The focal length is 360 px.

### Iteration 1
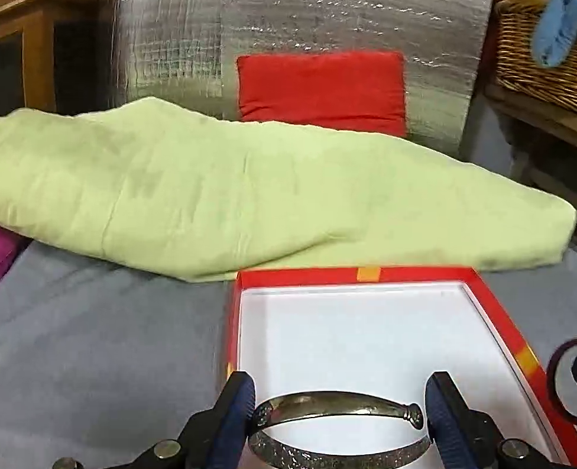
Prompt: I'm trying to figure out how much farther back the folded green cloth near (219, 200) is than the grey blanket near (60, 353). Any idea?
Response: Subtracting the depth of the grey blanket near (60, 353) from that of the folded green cloth near (219, 200) gives 4.6 inches.

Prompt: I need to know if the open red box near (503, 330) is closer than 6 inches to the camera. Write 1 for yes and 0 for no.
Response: 0

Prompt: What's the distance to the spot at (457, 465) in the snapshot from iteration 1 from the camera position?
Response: The spot at (457, 465) in the snapshot from iteration 1 appears at a camera distance of 2.7 inches.


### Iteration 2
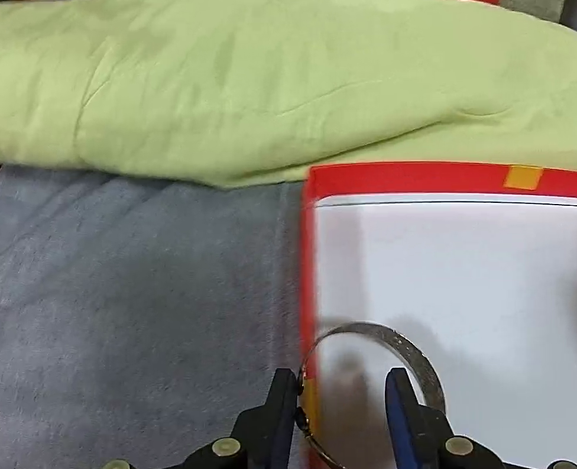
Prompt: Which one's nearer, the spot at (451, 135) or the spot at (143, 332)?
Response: Between the spot at (451, 135) and the spot at (143, 332), the one more in the foreground is the spot at (143, 332).

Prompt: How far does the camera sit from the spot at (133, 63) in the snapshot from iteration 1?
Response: From the lens, the spot at (133, 63) in the snapshot from iteration 1 is about 33.0 inches away.

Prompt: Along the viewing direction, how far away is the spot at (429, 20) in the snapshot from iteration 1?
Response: The spot at (429, 20) in the snapshot from iteration 1 sits 31.0 inches from the camera.


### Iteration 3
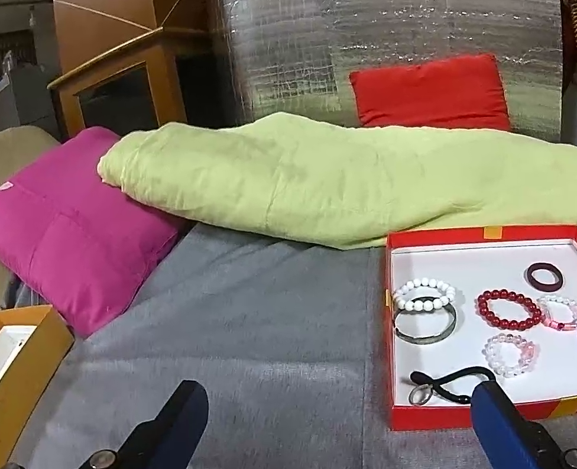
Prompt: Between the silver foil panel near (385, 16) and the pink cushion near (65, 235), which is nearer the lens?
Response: Of the pink cushion near (65, 235) and the silver foil panel near (385, 16), the lower depth value goes to the pink cushion.

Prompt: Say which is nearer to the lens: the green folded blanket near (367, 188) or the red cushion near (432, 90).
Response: Of the red cushion near (432, 90) and the green folded blanket near (367, 188), the one nearer the lens is the green folded blanket.

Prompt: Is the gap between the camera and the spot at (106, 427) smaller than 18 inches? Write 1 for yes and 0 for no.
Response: 1

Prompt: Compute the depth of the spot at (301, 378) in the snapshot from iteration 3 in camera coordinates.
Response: The spot at (301, 378) in the snapshot from iteration 3 is at a depth of 11.9 inches.

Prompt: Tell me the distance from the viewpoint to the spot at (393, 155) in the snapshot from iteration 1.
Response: The spot at (393, 155) in the snapshot from iteration 1 lies at roughly 20.4 inches from the camera.

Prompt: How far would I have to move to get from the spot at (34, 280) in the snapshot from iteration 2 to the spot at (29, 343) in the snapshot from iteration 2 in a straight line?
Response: A string stretched from the spot at (34, 280) in the snapshot from iteration 2 to the spot at (29, 343) in the snapshot from iteration 2 would measure 2.0 inches.

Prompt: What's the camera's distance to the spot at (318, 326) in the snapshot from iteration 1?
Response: The depth of the spot at (318, 326) in the snapshot from iteration 1 is 13.2 inches.

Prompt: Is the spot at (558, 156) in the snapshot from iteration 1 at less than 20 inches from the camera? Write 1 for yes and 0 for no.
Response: 0

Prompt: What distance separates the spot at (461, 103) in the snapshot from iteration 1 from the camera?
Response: Measured from the camera, the spot at (461, 103) in the snapshot from iteration 1 is 34.9 inches away.

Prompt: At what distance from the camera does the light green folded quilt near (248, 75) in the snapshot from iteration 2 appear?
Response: The z-distance from the camera to the light green folded quilt near (248, 75) in the snapshot from iteration 2 is 8.5 inches.

